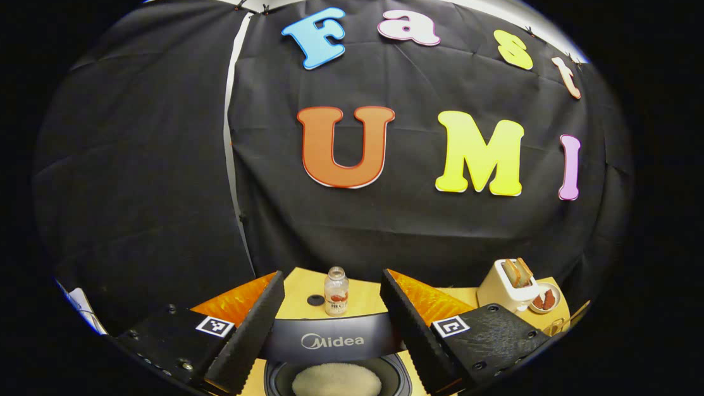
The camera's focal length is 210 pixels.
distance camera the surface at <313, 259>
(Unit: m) Roughly 0.719 meters.
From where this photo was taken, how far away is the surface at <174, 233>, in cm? Looks like 46.3 centimeters.
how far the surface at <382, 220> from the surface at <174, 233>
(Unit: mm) That's roughly 695 millimeters.
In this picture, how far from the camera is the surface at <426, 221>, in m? Approximately 0.600 meters.
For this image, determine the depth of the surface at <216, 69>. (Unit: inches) Around 18.3 inches.
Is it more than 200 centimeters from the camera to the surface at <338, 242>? no
